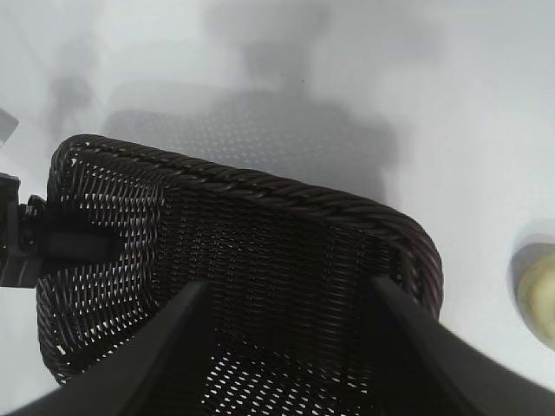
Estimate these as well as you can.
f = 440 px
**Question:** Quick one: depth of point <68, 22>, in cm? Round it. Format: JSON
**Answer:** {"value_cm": 46}

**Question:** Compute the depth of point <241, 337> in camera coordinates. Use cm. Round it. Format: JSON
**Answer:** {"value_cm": 36}

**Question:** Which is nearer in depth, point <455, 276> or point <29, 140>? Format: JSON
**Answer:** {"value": "point <455, 276>"}

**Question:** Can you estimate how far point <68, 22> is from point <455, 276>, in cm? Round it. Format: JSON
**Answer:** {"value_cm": 44}

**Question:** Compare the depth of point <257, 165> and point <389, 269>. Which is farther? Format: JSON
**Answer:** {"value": "point <257, 165>"}

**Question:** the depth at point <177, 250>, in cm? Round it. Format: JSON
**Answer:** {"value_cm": 39}

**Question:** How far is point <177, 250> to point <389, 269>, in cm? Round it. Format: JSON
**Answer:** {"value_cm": 18}

